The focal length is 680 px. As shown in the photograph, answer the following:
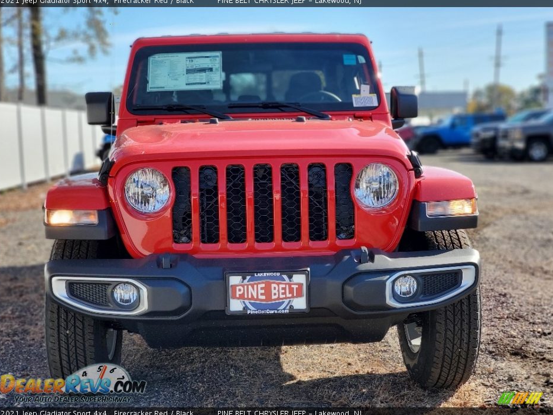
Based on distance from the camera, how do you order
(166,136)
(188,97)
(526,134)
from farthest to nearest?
(526,134)
(188,97)
(166,136)

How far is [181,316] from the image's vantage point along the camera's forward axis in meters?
3.09

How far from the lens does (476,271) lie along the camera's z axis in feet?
10.7

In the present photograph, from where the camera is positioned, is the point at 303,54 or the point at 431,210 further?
the point at 303,54

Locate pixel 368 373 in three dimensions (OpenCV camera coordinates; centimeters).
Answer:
(55, 98, 402)

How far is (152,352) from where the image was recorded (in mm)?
4449

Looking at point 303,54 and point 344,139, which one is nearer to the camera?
point 344,139

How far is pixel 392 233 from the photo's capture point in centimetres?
335

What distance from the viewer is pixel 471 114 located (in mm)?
28823

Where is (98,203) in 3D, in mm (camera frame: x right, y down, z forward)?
(-859, -19, 3293)

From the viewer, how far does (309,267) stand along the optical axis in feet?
10.1

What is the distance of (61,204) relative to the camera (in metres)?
3.34

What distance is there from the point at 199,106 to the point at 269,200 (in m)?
1.32

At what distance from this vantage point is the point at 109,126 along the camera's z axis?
4.80 metres

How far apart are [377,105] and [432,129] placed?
23672 mm

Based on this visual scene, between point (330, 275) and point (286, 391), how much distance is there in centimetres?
98

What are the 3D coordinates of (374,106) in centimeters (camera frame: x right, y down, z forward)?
(65, -66, 449)

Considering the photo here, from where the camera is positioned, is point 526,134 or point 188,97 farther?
point 526,134

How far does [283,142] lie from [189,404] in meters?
1.46

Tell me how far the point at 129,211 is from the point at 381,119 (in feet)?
6.36

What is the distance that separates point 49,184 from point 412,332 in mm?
14450

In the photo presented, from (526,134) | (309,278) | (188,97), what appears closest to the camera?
(309,278)

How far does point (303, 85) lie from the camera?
15.0ft
